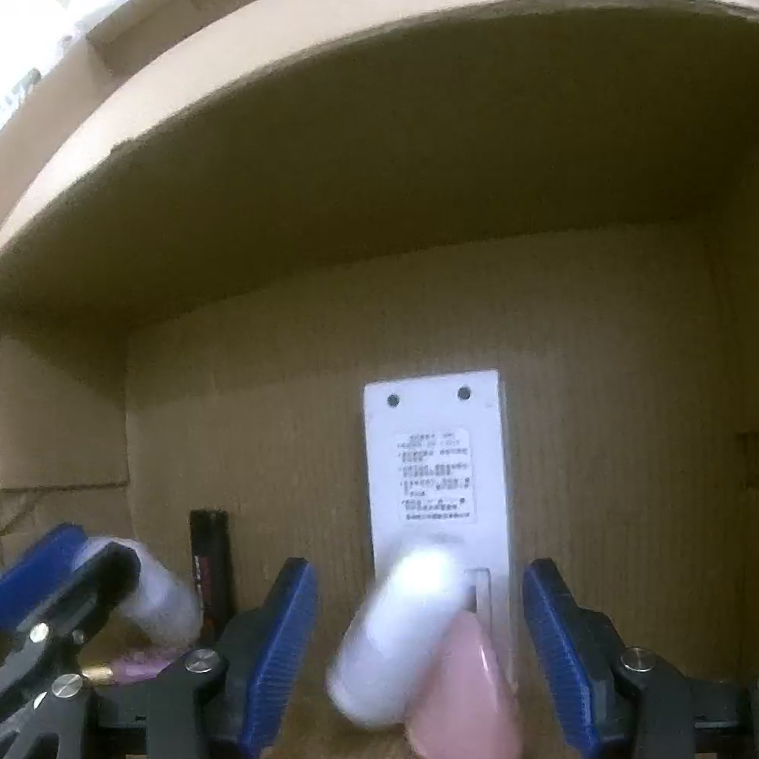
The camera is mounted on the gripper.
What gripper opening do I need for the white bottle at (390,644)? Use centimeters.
2.6 centimeters
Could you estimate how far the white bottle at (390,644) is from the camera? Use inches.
5.0 inches
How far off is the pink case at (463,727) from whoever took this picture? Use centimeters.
11.8 centimeters
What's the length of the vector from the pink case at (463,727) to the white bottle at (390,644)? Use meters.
0.033 meters
